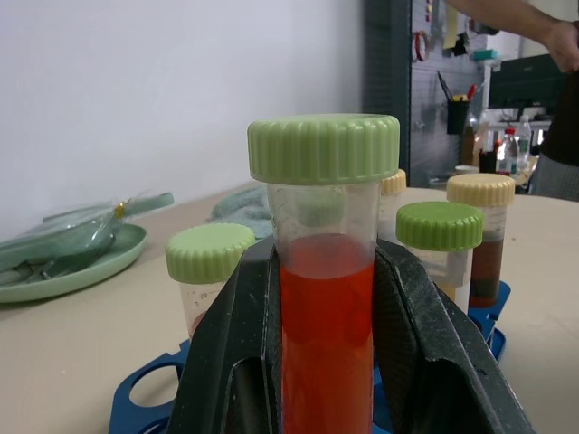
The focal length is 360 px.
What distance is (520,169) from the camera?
121.6 centimetres

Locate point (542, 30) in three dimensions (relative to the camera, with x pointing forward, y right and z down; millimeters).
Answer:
(673, 479, -356)

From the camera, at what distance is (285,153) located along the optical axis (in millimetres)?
68

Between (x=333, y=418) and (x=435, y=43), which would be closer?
(x=333, y=418)

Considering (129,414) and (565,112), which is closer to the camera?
(129,414)

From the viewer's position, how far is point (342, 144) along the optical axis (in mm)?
66

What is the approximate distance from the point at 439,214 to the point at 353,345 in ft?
0.276

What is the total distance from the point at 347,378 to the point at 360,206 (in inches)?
1.73

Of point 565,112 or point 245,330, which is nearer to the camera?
point 245,330

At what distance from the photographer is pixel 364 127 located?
0.221ft

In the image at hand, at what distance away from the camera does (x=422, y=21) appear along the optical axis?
111.0 cm

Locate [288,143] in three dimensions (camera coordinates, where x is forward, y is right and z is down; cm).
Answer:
(6.7, 0.0, -1.4)

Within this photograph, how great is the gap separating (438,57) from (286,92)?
687mm

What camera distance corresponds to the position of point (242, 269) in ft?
0.258

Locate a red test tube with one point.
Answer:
(326, 344)

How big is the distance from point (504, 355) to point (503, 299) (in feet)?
0.138

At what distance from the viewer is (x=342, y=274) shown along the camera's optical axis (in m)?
0.078

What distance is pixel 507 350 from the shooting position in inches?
9.23
